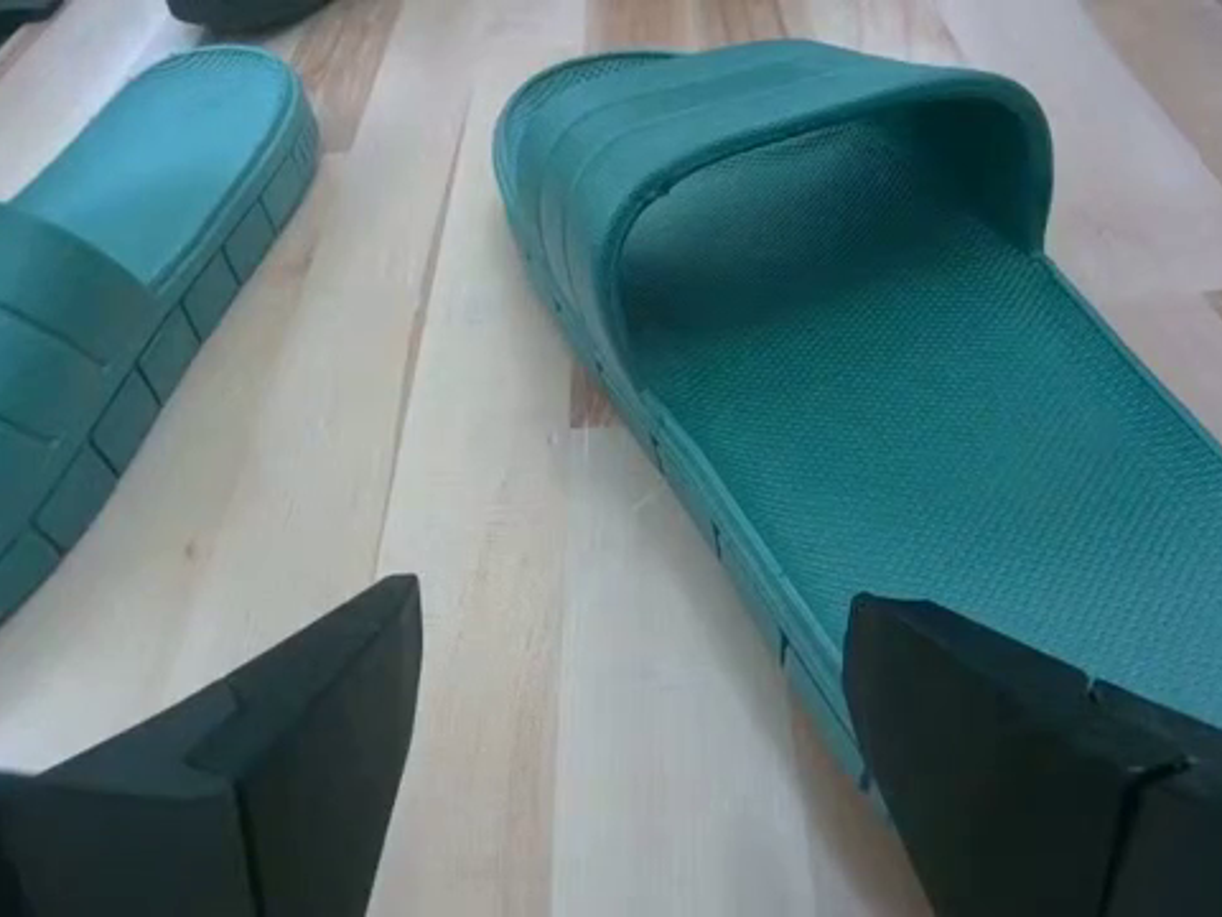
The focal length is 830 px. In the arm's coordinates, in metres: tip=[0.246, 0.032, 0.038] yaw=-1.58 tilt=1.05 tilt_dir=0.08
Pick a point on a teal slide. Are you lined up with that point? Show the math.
Teal slide: pixel (879, 383)
Where the gripper would land, going straight down: (655, 758)
Offset right in the image ≈ 0.052 m
Offset up in the image ≈ 0.065 m
Image right, in the arm's axes = (cos(yaw), sin(yaw)) = (cos(-1.58), sin(-1.58)) = (-0.009, -1.000)
Image up, in the arm's axes = (-sin(yaw), cos(yaw)) = (1.000, -0.009)
Move = offset right × image right + offset up × image up = 0.052 × (-0.009, -1.000) + 0.065 × (1.000, -0.009) = (0.065, -0.053) m
Target = tip + move = (0.246, 0.032) + (0.065, -0.053) = (0.311, -0.021) m
Distance to move = √(0.065² + (-0.053)²) = 0.084 m
Lined up (within 0.02 m)? 0.084 ≥ 0.02, so no
